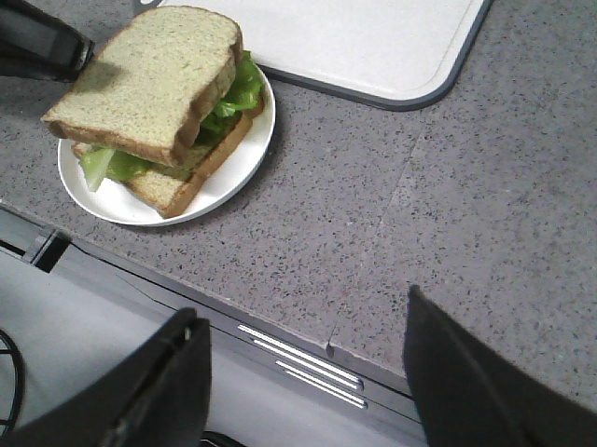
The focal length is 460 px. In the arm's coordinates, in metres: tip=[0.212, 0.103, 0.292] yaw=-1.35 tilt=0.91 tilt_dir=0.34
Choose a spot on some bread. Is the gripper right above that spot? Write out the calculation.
Bread: pixel (145, 114)
Going straight down, the gripper lands at: (356, 426)
Error right in the image ≈ -0.124 m
Error up in the image ≈ 0.192 m
Image right, in the arm's axes = (cos(yaw), sin(yaw)) = (cos(-1.35), sin(-1.35)) = (0.219, -0.976)
Image up, in the arm's axes = (-sin(yaw), cos(yaw)) = (0.976, 0.219)
Move = error right × image right + error up × image up = -0.124 × (0.219, -0.976) + 0.192 × (0.976, 0.219) = (0.160, 0.163) m
Target = tip + move = (0.212, 0.103) + (0.160, 0.163) = (0.372, 0.266) m
Distance to move = √(0.160² + 0.163²) = 0.228 m
Lined up (within 0.02 m)? 0.228 ≥ 0.02, so no
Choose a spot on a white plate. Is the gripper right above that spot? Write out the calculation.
White plate: pixel (113, 204)
Going straight down, the gripper lands at: (356, 426)
Error right in the image ≈ -0.178 m
Error up in the image ≈ 0.164 m
Image right, in the arm's axes = (cos(yaw), sin(yaw)) = (cos(-1.35), sin(-1.35)) = (0.219, -0.976)
Image up, in the arm's axes = (-sin(yaw), cos(yaw)) = (0.976, 0.219)
Move = error right × image right + error up × image up = -0.178 × (0.219, -0.976) + 0.164 × (0.976, 0.219) = (0.121, 0.210) m
Target = tip + move = (0.212, 0.103) + (0.121, 0.210) = (0.333, 0.313) m
Distance to move = √(0.121² + 0.210²) = 0.242 m
Lined up (within 0.02 m)? 0.242 ≥ 0.02, so no
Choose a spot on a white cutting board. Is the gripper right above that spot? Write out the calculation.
White cutting board: pixel (384, 53)
Going straight down, the gripper lands at: (356, 426)
Error right in the image ≈ 0.049 m
Error up in the image ≈ 0.289 m
Image right, in the arm's axes = (cos(yaw), sin(yaw)) = (cos(-1.35), sin(-1.35)) = (0.219, -0.976)
Image up, in the arm's axes = (-sin(yaw), cos(yaw)) = (0.976, 0.219)
Move = error right × image right + error up × image up = 0.049 × (0.219, -0.976) + 0.289 × (0.976, 0.219) = (0.293, 0.015) m
Target = tip + move = (0.212, 0.103) + (0.293, 0.015) = (0.505, 0.118) m
Distance to move = √(0.293² + 0.015²) = 0.293 m
Lined up (within 0.02 m)? 0.293 ≥ 0.02, so no
